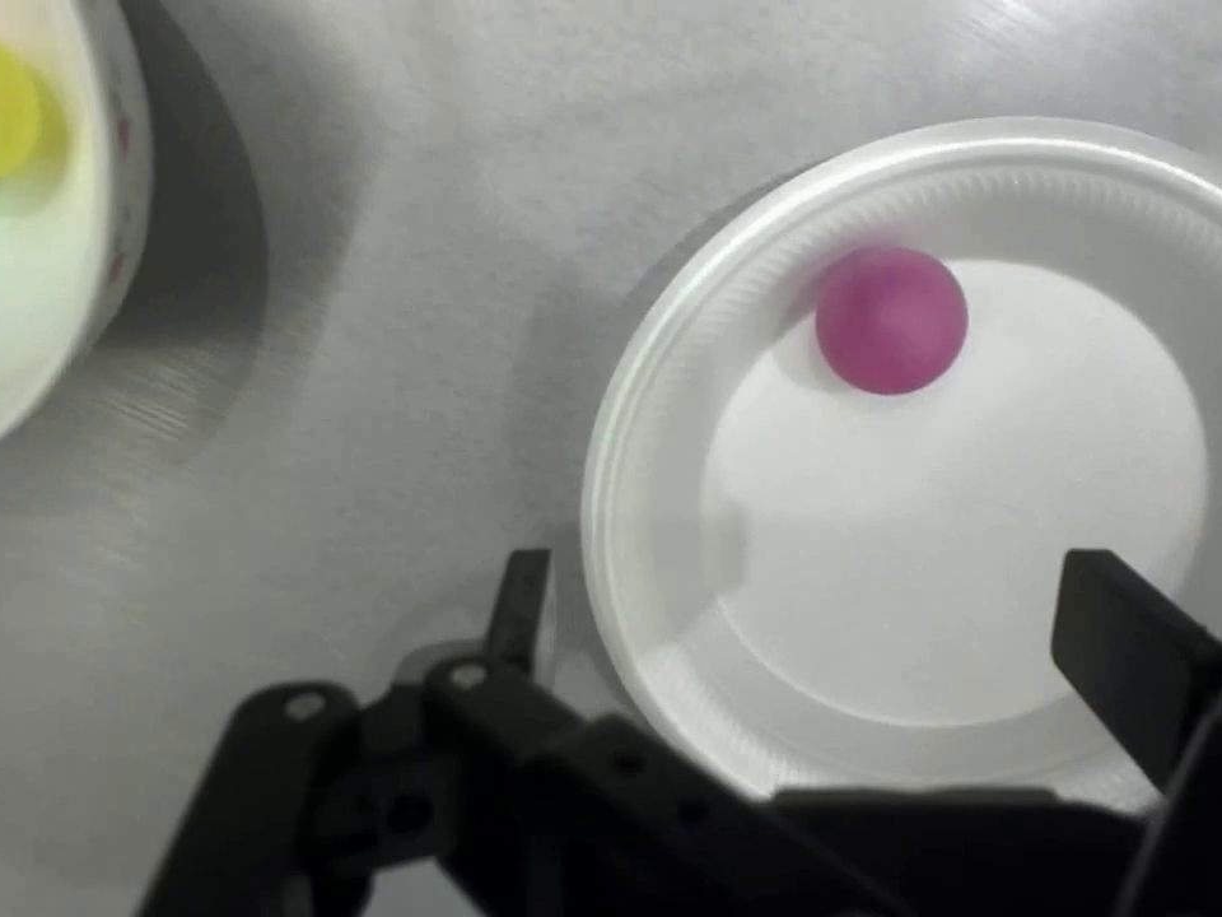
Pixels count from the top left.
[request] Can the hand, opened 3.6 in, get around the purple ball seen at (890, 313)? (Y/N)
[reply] Y.
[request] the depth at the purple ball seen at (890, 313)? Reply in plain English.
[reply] The purple ball seen at (890, 313) lies at roughly 24.8 cm from the camera.
